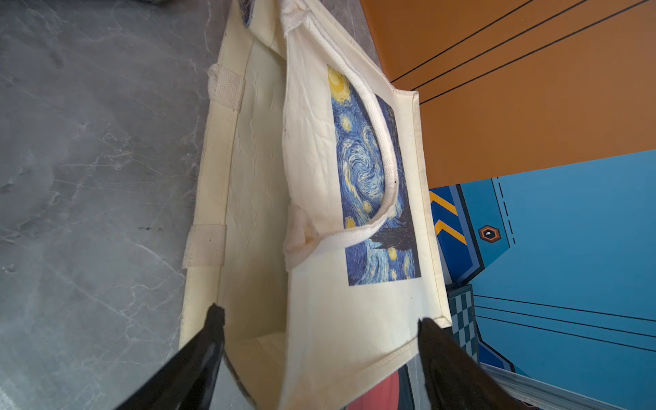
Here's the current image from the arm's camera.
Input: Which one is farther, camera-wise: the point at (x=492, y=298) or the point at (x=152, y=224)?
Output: the point at (x=492, y=298)
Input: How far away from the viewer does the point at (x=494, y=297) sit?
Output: 25.3 in
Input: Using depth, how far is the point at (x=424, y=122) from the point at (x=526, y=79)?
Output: 7.5 in
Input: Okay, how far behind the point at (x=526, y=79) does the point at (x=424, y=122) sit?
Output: 5.5 in
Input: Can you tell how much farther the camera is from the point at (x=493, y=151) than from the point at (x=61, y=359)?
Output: 12.9 in
